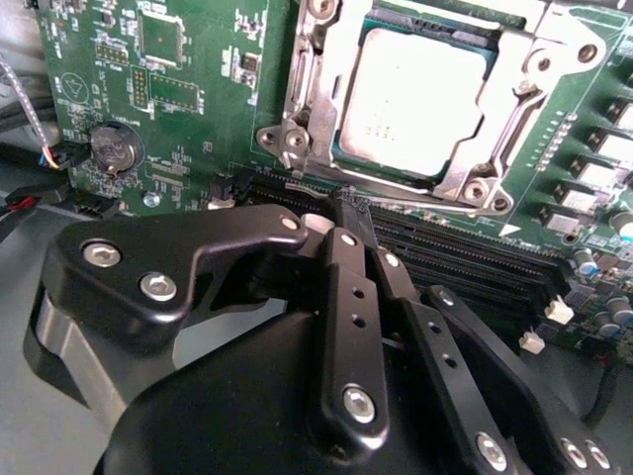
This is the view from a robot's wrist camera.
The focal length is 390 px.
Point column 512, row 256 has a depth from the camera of 15.9 centimeters.
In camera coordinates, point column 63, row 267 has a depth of 6.7 centimeters.
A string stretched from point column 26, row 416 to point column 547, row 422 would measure 14.6 centimeters.
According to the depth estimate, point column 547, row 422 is 8.2 centimeters from the camera.
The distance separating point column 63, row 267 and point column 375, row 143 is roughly 10.4 centimeters.
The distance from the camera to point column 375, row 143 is 13.9 centimeters.
